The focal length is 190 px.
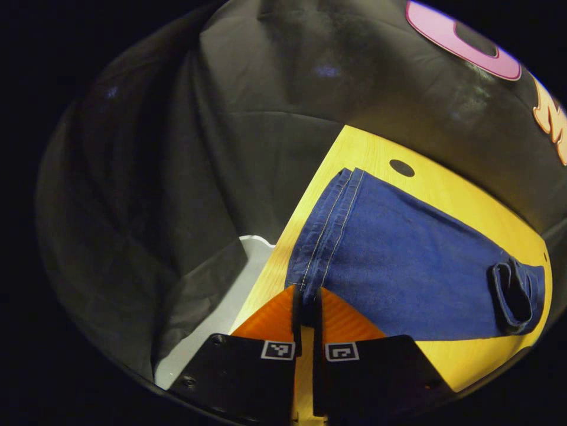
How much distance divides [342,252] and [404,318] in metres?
0.098

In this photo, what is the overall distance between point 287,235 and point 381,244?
0.098 metres

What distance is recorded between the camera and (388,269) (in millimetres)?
156

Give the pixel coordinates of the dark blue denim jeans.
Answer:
(406, 266)

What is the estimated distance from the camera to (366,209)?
0.203m

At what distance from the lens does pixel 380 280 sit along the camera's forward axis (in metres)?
0.149

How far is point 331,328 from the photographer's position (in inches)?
3.20

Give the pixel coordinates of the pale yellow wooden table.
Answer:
(453,195)

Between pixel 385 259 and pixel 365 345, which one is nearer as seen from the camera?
pixel 365 345

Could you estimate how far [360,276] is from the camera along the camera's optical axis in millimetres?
152

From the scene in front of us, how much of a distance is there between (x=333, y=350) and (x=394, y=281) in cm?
12.5

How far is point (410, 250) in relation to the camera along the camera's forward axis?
0.172 m

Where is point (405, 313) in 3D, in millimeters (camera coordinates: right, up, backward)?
(109, -107, -125)

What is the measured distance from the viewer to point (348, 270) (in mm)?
155

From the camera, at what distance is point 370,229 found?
186 millimetres

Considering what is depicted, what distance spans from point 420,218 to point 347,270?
0.144 meters

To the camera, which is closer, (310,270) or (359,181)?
(310,270)

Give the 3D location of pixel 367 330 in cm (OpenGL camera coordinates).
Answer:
(4.1, -7.0, -7.4)

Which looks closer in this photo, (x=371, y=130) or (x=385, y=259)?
(x=385, y=259)
